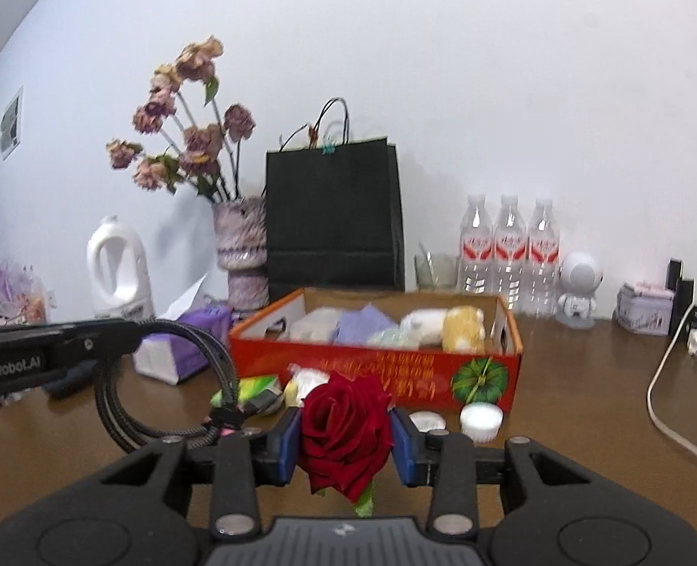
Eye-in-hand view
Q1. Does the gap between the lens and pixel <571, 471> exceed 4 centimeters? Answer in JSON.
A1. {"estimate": true}

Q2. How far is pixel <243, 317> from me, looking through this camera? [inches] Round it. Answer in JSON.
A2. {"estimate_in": 28}

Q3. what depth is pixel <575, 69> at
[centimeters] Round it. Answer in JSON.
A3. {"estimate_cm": 53}

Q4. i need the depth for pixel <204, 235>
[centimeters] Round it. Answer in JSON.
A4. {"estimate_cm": 92}

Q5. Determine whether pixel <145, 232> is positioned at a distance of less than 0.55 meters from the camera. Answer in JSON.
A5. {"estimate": false}

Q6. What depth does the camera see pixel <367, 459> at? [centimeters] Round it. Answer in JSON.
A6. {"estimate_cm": 12}

